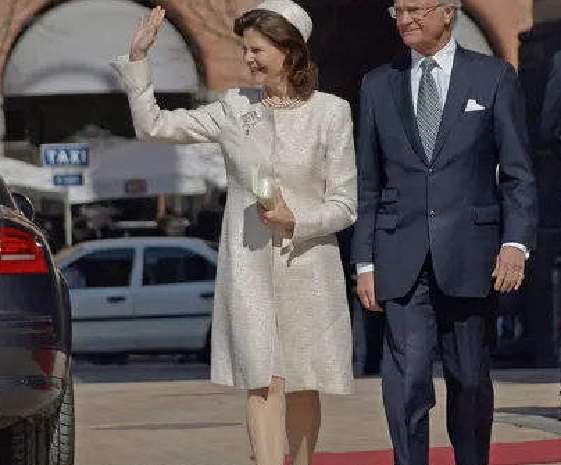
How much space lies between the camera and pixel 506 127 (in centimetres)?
1254

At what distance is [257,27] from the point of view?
41.5 ft

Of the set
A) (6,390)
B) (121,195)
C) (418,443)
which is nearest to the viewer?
(418,443)

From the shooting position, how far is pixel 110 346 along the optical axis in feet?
139

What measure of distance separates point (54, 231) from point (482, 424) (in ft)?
167

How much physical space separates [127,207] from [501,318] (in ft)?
106

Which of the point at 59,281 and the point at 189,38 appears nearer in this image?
the point at 59,281

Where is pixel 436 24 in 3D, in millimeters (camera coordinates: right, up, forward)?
(501, 668, 12597)

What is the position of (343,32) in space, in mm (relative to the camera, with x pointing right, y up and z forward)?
(545, 1724, 33857)

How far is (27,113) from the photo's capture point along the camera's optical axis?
6816 centimetres

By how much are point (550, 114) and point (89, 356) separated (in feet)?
77.8

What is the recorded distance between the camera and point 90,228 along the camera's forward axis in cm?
6037

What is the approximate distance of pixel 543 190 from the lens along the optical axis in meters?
30.1

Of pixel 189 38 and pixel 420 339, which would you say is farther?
pixel 189 38

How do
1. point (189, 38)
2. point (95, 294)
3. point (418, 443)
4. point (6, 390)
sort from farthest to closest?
point (189, 38)
point (95, 294)
point (6, 390)
point (418, 443)

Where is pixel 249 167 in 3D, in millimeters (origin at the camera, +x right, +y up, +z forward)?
(-101, 211, 12734)

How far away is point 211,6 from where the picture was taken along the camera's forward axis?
67094mm

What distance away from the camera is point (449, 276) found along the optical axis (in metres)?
12.5

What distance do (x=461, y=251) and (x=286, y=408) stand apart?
0.93 meters

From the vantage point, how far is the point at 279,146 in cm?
1275

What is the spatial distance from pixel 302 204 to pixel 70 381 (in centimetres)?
371

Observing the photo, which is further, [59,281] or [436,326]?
[59,281]

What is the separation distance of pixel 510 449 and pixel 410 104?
463cm
